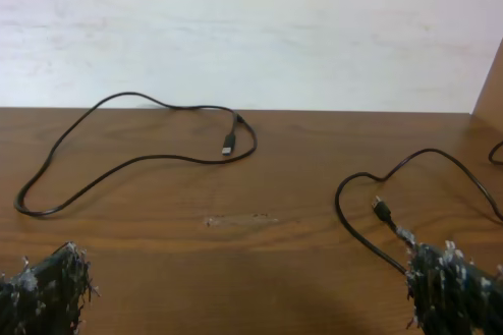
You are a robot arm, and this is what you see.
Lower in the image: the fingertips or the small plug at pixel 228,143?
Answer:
The fingertips are lower in the image.
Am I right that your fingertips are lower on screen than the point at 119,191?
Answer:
Yes.
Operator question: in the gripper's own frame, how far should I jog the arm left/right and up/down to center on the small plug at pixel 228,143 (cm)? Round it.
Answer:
Move the gripper 2 cm to the left and 11 cm down.
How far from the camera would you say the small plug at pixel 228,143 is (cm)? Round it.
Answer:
Somewhere near 50 cm.
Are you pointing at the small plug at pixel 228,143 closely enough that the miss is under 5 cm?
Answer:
no
